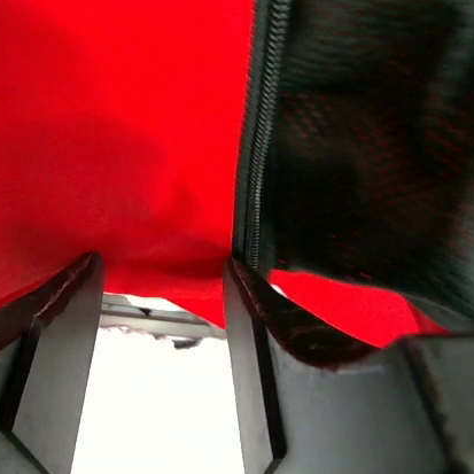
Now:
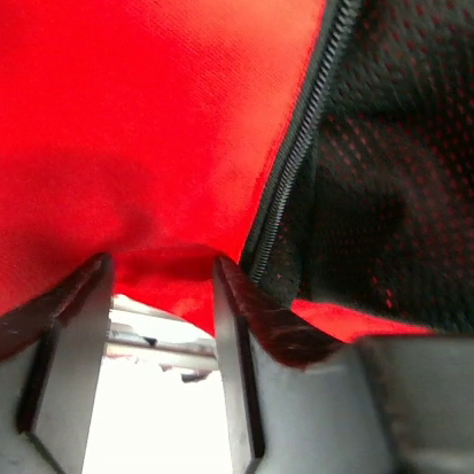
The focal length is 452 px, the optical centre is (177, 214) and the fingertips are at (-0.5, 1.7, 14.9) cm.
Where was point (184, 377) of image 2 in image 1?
[175, 343]
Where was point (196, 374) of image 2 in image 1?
[189, 341]
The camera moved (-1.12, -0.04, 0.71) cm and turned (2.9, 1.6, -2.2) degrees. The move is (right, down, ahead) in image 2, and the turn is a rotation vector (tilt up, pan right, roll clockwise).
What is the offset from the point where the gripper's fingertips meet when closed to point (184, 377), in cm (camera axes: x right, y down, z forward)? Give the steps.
Match in image 1: (175, 343)
Lens distortion: small
With the camera's turn undone = (175, 343) rotated by (-2.9, -1.6, 2.2) degrees = (157, 368)
Parallax in x = 157 - 184 = -27 px
Pixels from centre = 157 - 177 = -20 px
Depth = (focal length × move right - pixels from centre × move ahead) / parallax = (452 × (-1.12) - (-20) × 0.71) / (-27) = (-506.24 - (-14.2)) / (-27) = -492.04 / (-27) = 18.2 cm
Right of the camera = (x - centre x) × depth / focal length = (184 - 177) × 18.2 / 452 = 0.3 cm
Down from the camera = (y - centre y) × depth / focal length = (377 - 214) × 18.2 / 452 = 6.6 cm
Offset = (right, down, depth) - fingertips = (0.3, 6.6, 18.2) - (-0.5, 1.7, 14.9) = (0.8, 4.9, 3.3) cm
If I closed now, would that point be between the fingertips? no
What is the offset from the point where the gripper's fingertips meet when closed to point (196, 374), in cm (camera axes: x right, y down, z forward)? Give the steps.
Match in image 1: (189, 341)
Lens distortion: small
With the camera's turn undone = (189, 341) rotated by (-2.9, -1.6, 2.2) degrees = (171, 366)
Parallax in x = 171 - 196 = -25 px
Pixels from centre = 171 - 177 = -6 px
Depth = (focal length × move right - pixels from centre × move ahead) / parallax = (452 × (-1.12) - (-6) × 0.71) / (-25) = (-506.24 - (-4.26)) / (-25) = -501.98 / (-25) = 20.1 cm
Right of the camera = (x - centre x) × depth / focal length = (196 - 177) × 20.1 / 452 = 0.8 cm
Down from the camera = (y - centre y) × depth / focal length = (374 - 214) × 20.1 / 452 = 7.1 cm
Offset = (right, down, depth) - fingertips = (0.8, 7.1, 20.1) - (-0.5, 1.7, 14.9) = (1.3, 5.4, 5.2) cm
If I closed now, would that point be between the fingertips? no
